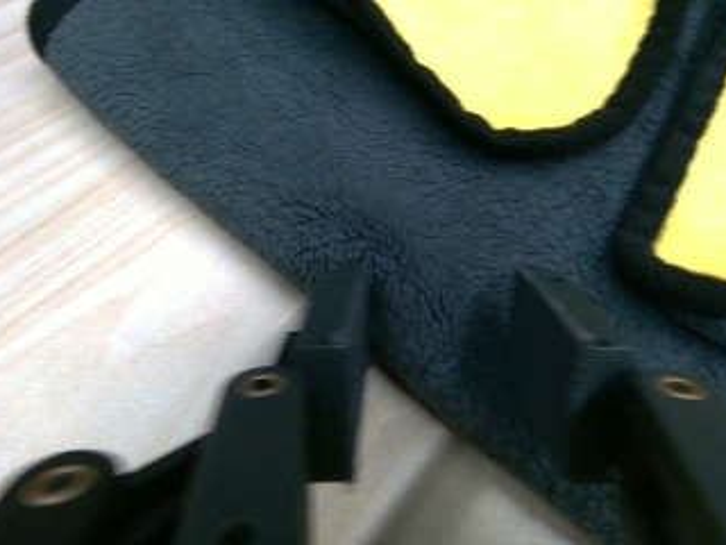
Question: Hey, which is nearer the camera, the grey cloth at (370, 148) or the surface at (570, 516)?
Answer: The surface at (570, 516).

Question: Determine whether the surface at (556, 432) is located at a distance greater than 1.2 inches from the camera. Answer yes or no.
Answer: Yes.

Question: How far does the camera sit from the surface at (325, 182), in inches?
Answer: ~4.2 inches.

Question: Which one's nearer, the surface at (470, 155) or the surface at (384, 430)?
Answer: The surface at (384, 430).

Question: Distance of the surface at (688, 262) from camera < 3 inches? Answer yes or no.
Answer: No.

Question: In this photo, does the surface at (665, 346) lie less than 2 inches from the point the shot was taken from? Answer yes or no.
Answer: No.

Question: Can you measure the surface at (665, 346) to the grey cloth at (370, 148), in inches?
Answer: ~3.0 inches.

